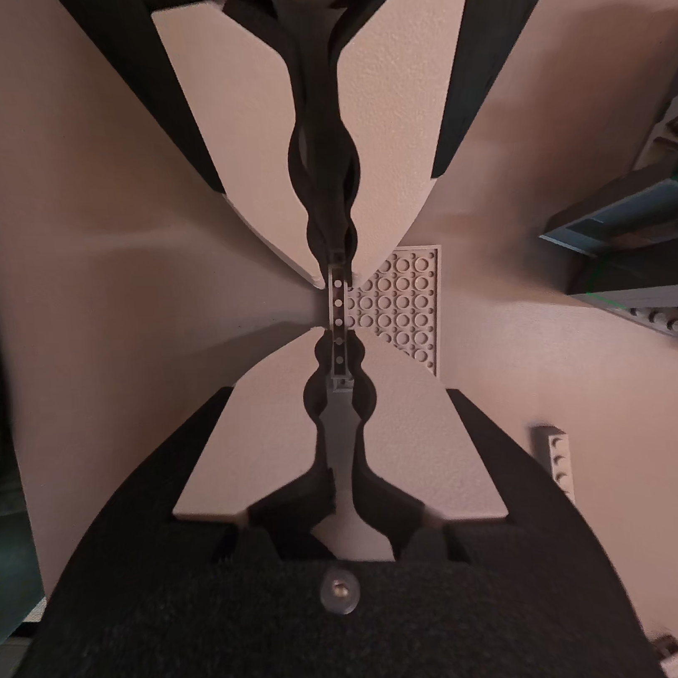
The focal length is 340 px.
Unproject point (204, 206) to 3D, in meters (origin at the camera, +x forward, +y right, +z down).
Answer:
(0.159, -0.062, -0.060)

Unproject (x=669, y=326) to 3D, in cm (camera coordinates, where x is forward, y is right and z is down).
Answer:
(14.2, 14.0, -0.4)

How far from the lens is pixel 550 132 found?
0.14 metres

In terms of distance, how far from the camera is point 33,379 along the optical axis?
6.77 inches

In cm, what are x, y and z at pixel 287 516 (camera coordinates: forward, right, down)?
(6.7, -1.1, 3.7)

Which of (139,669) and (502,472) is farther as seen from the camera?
(502,472)

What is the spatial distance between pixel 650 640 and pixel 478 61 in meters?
0.25

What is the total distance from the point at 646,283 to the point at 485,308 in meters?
0.06

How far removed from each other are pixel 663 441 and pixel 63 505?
29.7cm

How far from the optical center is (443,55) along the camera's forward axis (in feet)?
0.26

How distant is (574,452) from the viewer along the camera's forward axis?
6.00 inches

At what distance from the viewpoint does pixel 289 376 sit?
0.10 metres

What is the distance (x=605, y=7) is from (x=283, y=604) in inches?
8.83

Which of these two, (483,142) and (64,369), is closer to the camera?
(483,142)

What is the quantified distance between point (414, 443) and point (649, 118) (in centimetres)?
17.0

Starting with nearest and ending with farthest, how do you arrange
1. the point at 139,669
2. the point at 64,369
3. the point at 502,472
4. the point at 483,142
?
the point at 139,669 → the point at 502,472 → the point at 483,142 → the point at 64,369

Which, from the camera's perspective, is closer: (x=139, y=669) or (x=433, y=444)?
(x=139, y=669)

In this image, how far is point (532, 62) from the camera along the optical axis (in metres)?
0.14

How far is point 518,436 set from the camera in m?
0.15

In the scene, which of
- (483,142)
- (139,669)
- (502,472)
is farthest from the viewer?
(483,142)

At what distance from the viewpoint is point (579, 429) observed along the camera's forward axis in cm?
15.2

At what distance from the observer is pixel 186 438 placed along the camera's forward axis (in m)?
0.08

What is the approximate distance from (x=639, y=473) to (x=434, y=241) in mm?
141
